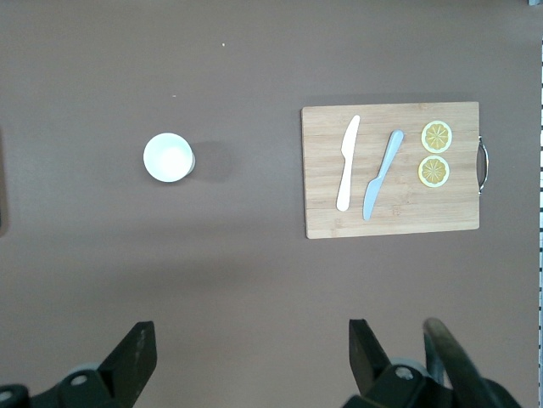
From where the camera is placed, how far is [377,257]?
62.0 centimetres

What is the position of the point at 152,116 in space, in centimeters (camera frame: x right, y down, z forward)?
(-21.7, -16.0, 58.5)

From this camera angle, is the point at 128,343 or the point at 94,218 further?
the point at 94,218

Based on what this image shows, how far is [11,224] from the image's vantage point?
58.5 centimetres

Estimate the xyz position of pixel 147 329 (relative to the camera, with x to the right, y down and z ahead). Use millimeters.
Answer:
(-54, 53, 139)

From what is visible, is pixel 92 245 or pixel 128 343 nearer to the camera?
pixel 128 343

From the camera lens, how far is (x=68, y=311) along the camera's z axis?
60.0 cm

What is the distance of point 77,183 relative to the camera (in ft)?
1.924

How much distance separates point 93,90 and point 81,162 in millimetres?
130

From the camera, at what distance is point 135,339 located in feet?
0.427

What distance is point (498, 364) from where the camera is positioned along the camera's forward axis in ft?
2.120

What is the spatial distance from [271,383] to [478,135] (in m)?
0.613

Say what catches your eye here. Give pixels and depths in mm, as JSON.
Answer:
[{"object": "board", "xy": [389, 170], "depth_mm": 597}]

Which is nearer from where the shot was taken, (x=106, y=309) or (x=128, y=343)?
(x=128, y=343)

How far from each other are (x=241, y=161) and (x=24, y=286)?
458 mm

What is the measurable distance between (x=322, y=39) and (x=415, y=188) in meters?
0.318

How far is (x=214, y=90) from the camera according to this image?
1.925ft

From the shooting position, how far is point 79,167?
1.919 ft
